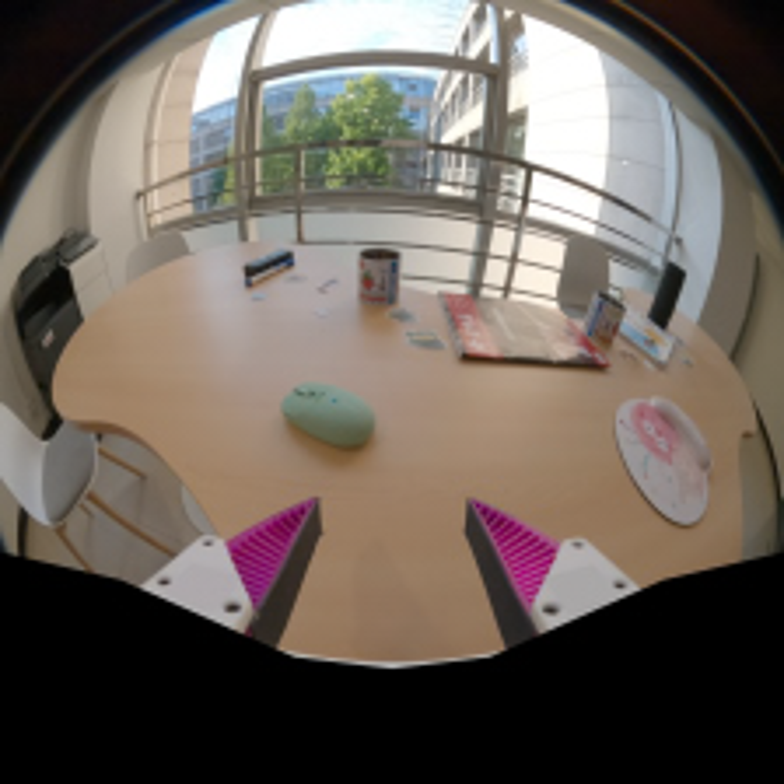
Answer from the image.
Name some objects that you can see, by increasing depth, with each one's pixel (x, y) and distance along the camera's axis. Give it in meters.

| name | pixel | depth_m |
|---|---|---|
| green computer mouse | [334, 414] | 0.282 |
| small paper card | [418, 337] | 0.442 |
| printed tin can | [603, 316] | 0.457 |
| printed tin can | [379, 271] | 0.468 |
| black stapler | [278, 260] | 0.629 |
| white chair | [586, 264] | 1.222 |

